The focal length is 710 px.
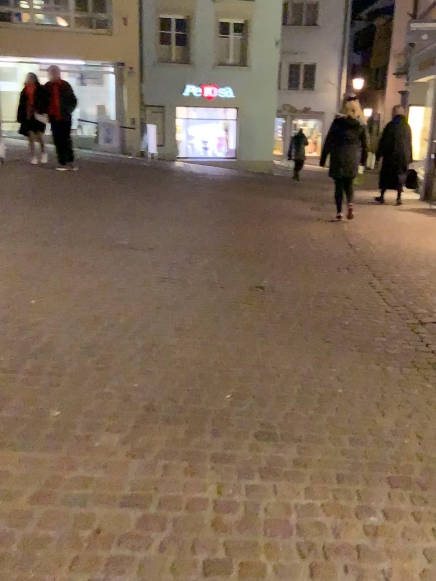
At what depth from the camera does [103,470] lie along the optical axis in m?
2.53

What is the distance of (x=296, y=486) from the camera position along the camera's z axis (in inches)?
98.1

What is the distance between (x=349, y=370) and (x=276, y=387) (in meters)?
0.52

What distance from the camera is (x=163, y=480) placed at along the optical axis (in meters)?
2.49

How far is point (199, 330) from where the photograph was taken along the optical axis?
4144mm

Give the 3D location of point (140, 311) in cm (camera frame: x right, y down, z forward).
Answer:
(-48, 13, 439)

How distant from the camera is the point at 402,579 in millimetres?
2006

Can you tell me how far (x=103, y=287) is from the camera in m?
4.75

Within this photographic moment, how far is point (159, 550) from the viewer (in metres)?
2.09

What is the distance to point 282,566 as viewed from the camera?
2040mm

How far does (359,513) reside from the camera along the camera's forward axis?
2346 mm

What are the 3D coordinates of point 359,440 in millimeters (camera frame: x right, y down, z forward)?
(589, 625, 2906)

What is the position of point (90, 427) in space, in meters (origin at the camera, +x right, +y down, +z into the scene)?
(-0.52, 0.56, 2.87)
